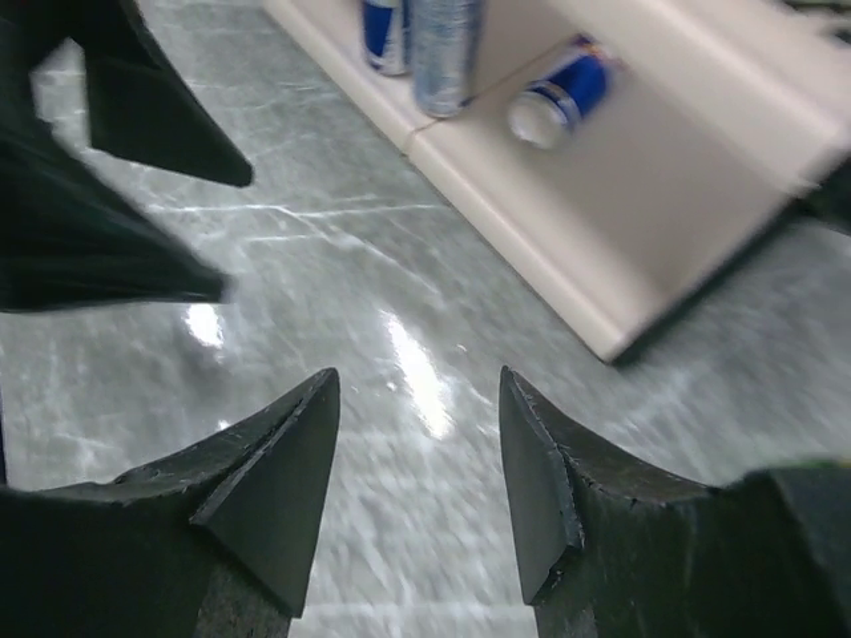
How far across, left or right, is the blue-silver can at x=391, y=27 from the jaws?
Estimate: 0.031 m to the left.
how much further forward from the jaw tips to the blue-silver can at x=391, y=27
0.345 m or so.
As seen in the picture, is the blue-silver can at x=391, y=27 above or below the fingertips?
In the picture, the blue-silver can at x=391, y=27 is above the fingertips.
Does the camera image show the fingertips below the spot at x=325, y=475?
No.
